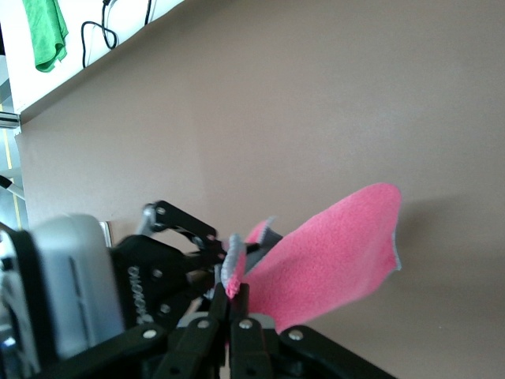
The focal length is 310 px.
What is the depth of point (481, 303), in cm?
38.8
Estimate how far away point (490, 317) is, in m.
0.38
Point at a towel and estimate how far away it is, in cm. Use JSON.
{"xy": [337, 258], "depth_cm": 20.3}
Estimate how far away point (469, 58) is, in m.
0.38
